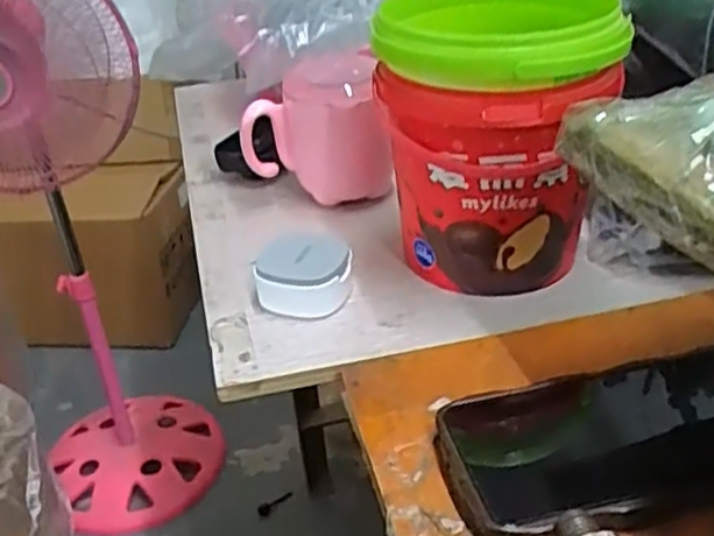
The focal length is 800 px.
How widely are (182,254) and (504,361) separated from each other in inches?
47.52

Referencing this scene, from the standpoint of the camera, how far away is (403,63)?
16.23 inches

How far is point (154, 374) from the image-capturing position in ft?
5.43

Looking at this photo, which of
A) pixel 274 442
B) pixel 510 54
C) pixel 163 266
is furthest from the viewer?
pixel 163 266

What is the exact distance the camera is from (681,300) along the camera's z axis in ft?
1.46

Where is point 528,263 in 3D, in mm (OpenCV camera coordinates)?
(98, -2, 460)

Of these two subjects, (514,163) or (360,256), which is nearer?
(514,163)

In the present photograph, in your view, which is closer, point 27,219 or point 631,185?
point 631,185

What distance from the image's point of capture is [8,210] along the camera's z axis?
1.42 meters

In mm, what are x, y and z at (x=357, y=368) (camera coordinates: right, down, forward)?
(0, 53, 423)

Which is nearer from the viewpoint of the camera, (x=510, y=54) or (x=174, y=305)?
(x=510, y=54)

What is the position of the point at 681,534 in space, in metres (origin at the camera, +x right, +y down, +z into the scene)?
(0.126, 0.104, 0.316)

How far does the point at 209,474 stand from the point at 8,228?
597 millimetres

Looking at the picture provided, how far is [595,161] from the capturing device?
1.071 feet

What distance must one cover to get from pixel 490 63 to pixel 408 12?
0.336ft

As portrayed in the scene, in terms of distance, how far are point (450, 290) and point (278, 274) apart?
0.10 metres

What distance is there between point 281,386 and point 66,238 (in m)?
1.15

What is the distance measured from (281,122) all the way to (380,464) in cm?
27.7

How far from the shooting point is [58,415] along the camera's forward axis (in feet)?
4.86

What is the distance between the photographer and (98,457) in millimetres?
1311

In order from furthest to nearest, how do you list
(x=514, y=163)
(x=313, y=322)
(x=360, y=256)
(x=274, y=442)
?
(x=274, y=442), (x=360, y=256), (x=313, y=322), (x=514, y=163)

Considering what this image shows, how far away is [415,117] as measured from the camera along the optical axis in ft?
1.38

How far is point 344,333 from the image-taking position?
44.8cm
